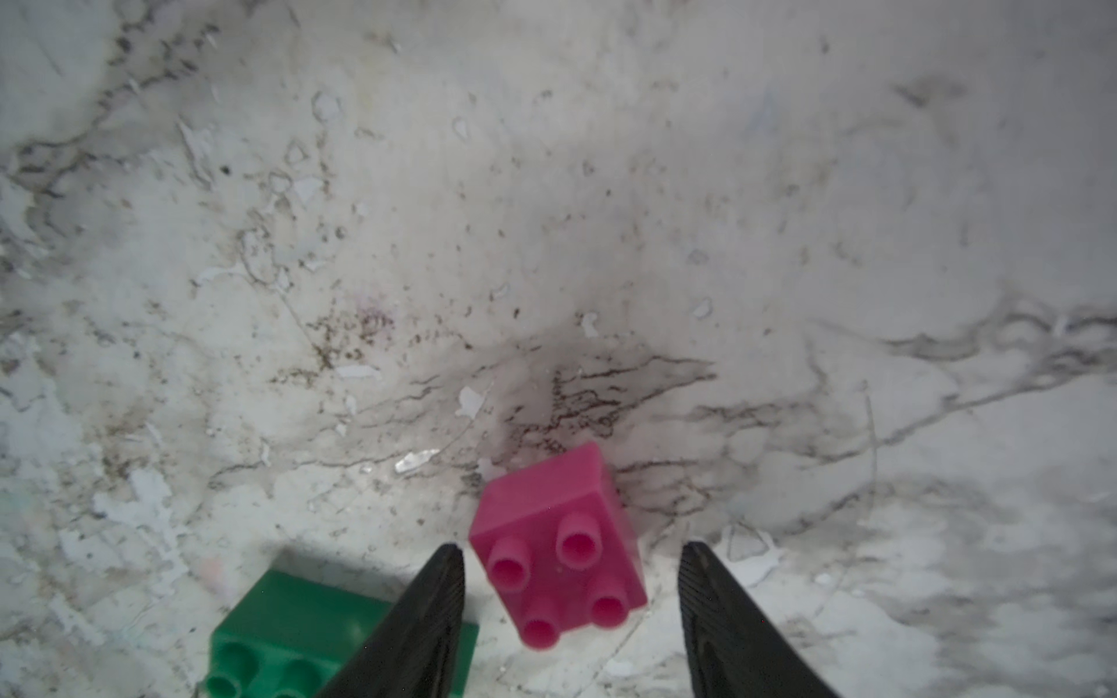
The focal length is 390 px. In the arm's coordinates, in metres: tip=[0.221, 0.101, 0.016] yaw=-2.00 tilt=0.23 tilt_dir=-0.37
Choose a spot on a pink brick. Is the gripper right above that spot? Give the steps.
Pink brick: at (552, 536)
Spot straight below the gripper: (563, 570)
Error right in the picture ≈ -0.002 m
Error up in the picture ≈ 0.016 m
Picture right, in the arm's axes = (cos(yaw), sin(yaw)) = (cos(-2.00), sin(-2.00)) = (-0.416, -0.909)
Picture up, in the arm's axes = (-sin(yaw), cos(yaw)) = (0.909, -0.416)
Move = error right * picture right + error up * picture up = -0.002 * (-0.416, -0.909) + 0.016 * (0.909, -0.416) = (0.015, -0.005) m
Target = tip + move = (0.221, 0.101) + (0.015, -0.005) = (0.236, 0.096) m
Distance to move = sqrt(0.015^2 + (-0.005)^2) = 0.016 m
Lined up (within 0.02 m)? 0.016 < 0.02, so yes
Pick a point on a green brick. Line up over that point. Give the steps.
Green brick: at (296, 626)
Spot straight below the gripper: (563, 570)
Error right in the picture ≈ -0.069 m
Error up in the picture ≈ -0.020 m
Picture right, in the arm's axes = (cos(yaw), sin(yaw)) = (cos(-2.00), sin(-2.00)) = (-0.416, -0.909)
Picture up, in the arm's axes = (-sin(yaw), cos(yaw)) = (0.909, -0.416)
Move = error right * picture right + error up * picture up = -0.069 * (-0.416, -0.909) + (-0.020) * (0.909, -0.416) = (0.011, 0.071) m
Target = tip + move = (0.221, 0.101) + (0.011, 0.071) = (0.232, 0.172) m
Distance to move = sqrt(0.011^2 + 0.071^2) = 0.072 m
Already lined up (within 0.02 m)? 0.072 >= 0.02, so no
